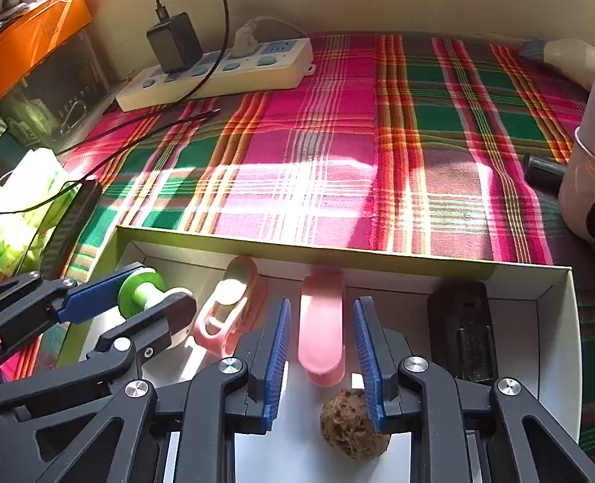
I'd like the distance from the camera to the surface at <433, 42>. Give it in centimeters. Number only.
28.5
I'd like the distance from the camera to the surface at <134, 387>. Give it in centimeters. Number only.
6.8
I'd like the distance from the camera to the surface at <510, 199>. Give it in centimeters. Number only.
15.7
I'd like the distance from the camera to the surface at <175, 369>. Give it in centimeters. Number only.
14.7
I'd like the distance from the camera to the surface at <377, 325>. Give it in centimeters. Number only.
9.8
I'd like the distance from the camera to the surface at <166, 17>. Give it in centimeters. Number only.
26.3
